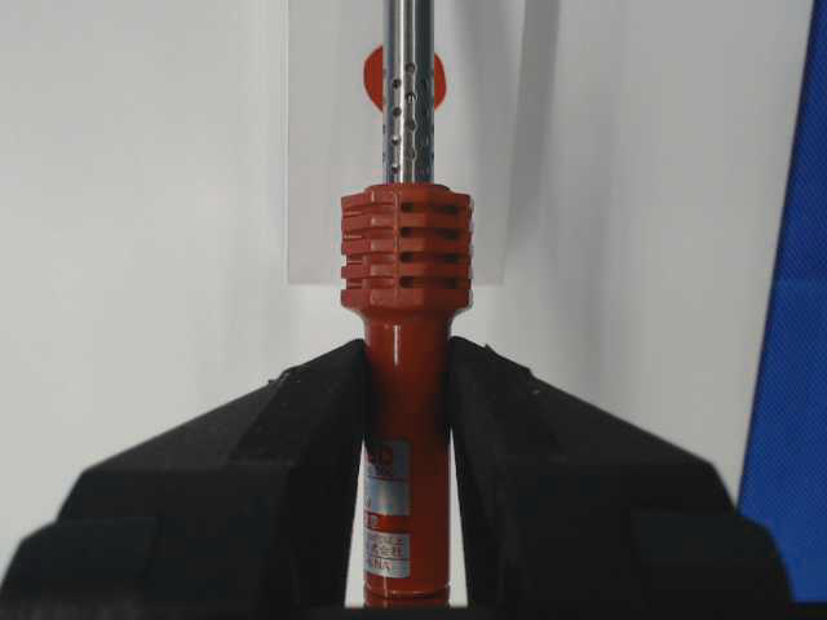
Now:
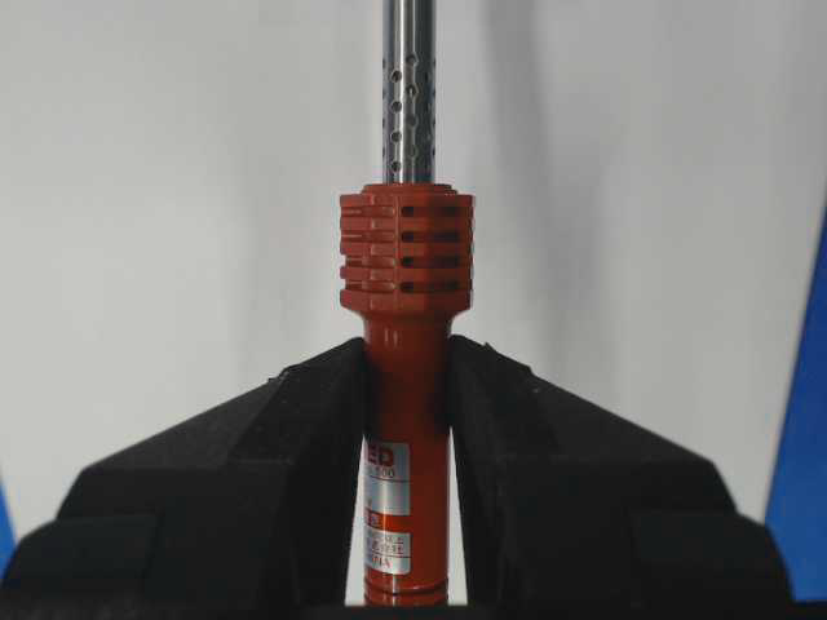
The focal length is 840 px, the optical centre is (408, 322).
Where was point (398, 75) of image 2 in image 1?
moved
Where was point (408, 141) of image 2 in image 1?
moved
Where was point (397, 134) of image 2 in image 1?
moved
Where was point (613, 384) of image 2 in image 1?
hidden
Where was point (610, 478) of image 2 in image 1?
on the gripper
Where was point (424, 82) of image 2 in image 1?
moved
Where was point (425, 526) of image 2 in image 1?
moved
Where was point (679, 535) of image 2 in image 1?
on the gripper
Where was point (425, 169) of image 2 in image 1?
on the gripper
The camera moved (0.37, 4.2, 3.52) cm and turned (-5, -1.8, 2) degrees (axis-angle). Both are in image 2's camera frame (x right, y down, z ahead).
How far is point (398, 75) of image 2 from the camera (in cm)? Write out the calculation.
Match in image 1: it moved, so can't triangulate
Estimated depth ~ 15.2 cm
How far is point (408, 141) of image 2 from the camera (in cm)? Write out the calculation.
Match in image 1: it moved, so can't triangulate
Estimated depth ~ 15.2 cm
